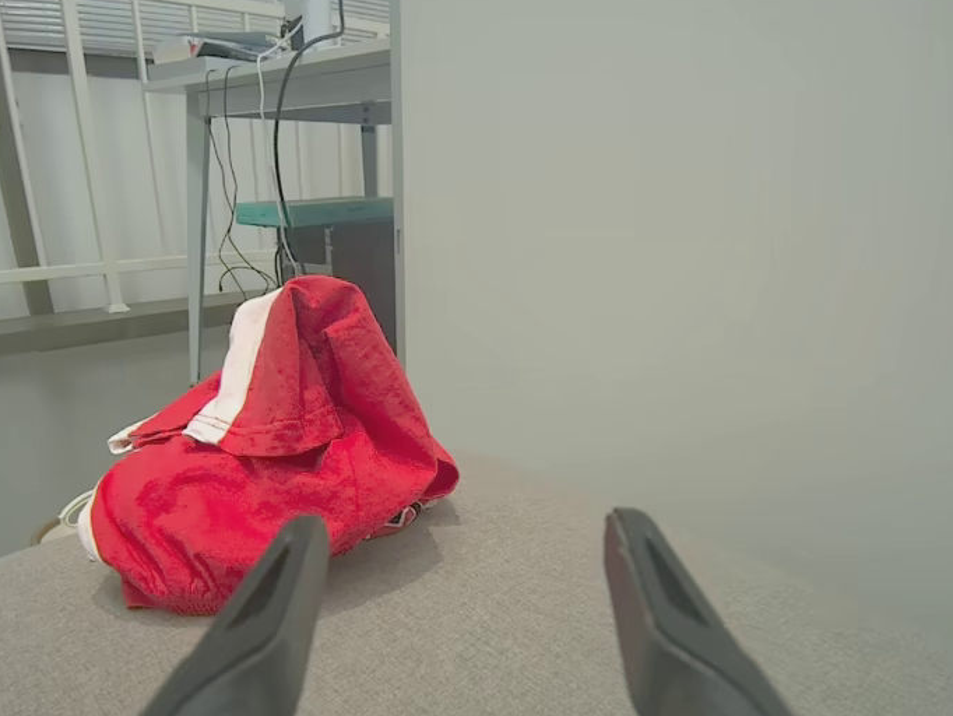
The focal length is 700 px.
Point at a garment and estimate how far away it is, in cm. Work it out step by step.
Pixel: (262, 487)
Edges: (83, 546), (404, 372)
Span in pixels = sqrt((404 - 83)**2 + (546 - 372)**2) = 365 px
Real span ~ 19.1 cm
Depth = focal length * real span / span in pixels = 700 * 19.1 / 365 = 36.6 cm
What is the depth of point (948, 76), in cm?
51.7
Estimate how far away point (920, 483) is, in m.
0.601
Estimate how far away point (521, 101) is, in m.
0.813
